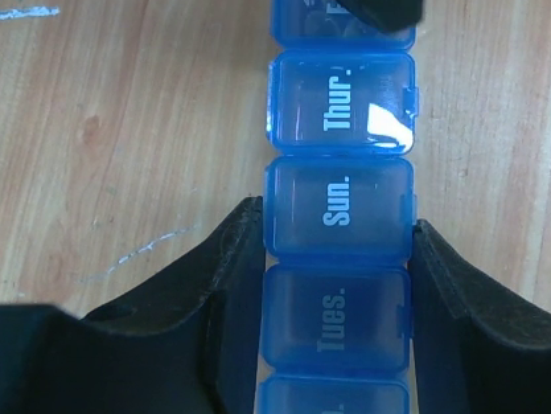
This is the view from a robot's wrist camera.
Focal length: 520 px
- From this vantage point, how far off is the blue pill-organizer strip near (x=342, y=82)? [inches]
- I'd say 5.3 inches.
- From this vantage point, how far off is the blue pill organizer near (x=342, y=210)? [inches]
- I'd say 5.2 inches.
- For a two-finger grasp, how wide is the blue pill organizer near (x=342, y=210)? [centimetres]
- Somewhere near 2.7 centimetres.
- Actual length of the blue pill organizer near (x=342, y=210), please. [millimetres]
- I'd say 39 millimetres.
